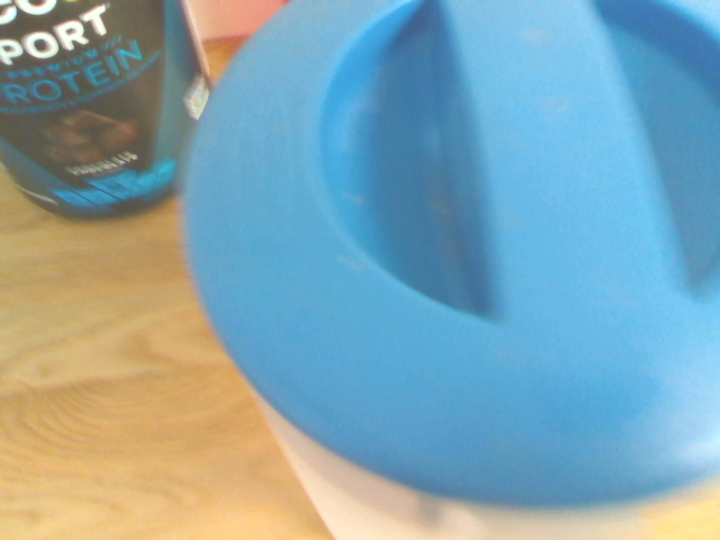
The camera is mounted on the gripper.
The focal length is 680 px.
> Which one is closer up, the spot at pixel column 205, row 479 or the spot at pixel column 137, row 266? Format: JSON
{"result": "spot at pixel column 205, row 479"}
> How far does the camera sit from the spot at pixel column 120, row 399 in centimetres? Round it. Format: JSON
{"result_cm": 35}
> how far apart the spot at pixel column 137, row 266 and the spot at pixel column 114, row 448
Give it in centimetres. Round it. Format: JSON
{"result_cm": 10}
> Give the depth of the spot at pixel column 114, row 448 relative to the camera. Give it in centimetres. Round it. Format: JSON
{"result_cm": 33}
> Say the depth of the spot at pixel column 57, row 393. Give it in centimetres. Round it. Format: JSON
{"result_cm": 35}
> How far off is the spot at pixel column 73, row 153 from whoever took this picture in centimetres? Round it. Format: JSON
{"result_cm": 34}
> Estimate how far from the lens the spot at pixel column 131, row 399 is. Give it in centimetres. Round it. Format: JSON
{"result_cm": 35}
